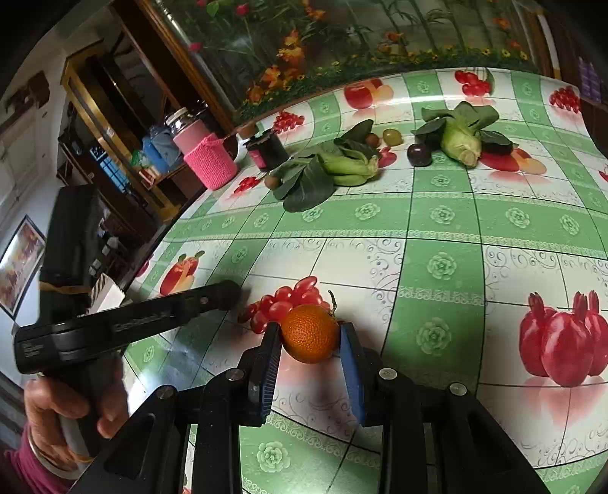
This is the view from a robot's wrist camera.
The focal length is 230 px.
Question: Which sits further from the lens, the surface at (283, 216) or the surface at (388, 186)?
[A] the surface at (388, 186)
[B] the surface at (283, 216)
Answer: B

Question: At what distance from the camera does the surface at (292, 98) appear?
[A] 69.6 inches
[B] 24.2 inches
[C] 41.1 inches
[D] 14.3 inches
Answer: C

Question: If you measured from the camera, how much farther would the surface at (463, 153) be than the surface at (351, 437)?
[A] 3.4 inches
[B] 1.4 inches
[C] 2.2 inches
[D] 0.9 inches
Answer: A

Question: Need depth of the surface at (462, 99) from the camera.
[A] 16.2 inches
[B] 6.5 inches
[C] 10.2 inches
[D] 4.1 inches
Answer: C

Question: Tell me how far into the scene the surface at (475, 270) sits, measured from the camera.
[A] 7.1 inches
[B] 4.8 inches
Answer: B

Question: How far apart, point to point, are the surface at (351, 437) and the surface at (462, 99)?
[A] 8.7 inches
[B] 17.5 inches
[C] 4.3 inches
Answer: B

